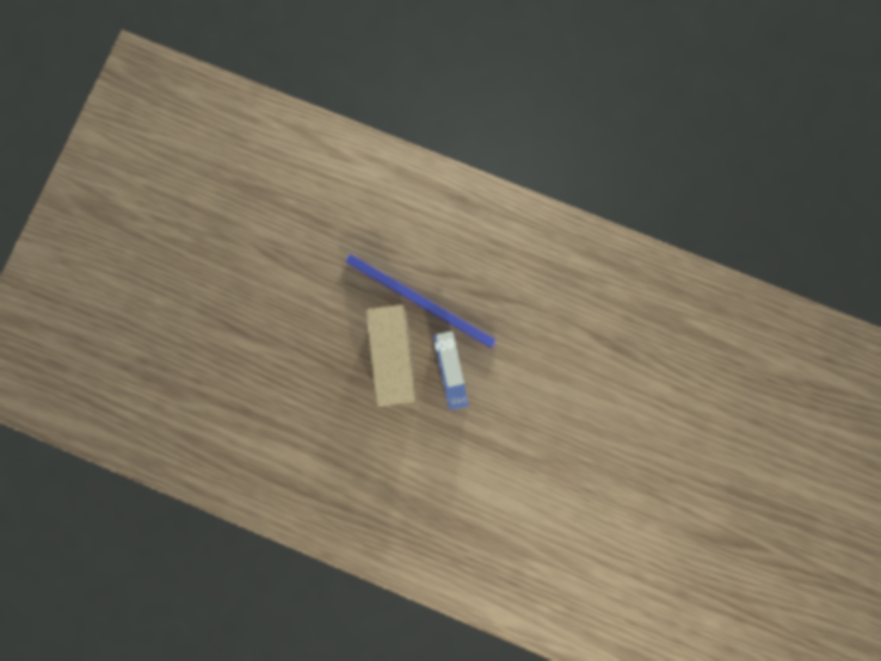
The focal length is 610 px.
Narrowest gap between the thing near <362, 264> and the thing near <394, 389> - 1.9 cm
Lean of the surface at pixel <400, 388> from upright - 90 deg
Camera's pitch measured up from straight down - 6 deg
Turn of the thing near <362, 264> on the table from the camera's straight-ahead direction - 56 deg
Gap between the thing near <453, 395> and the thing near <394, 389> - 3.6 cm
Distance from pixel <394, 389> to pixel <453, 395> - 8.5 cm
